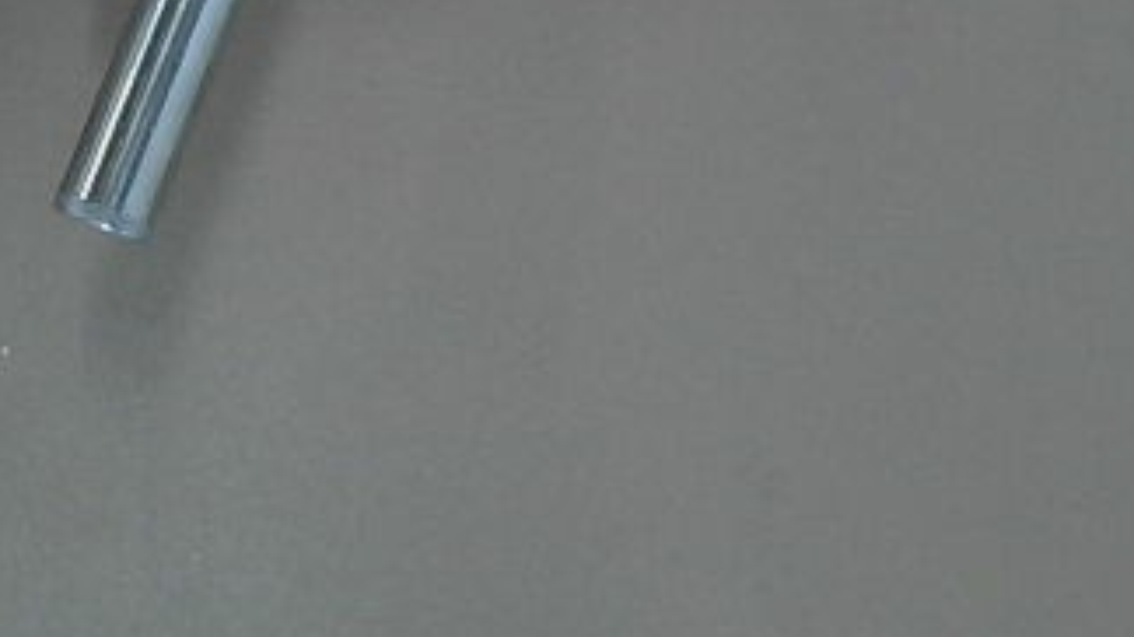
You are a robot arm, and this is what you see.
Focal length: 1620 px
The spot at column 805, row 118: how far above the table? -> Approx. 0.0 centimeters
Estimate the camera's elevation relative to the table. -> Approx. 34.8 centimeters
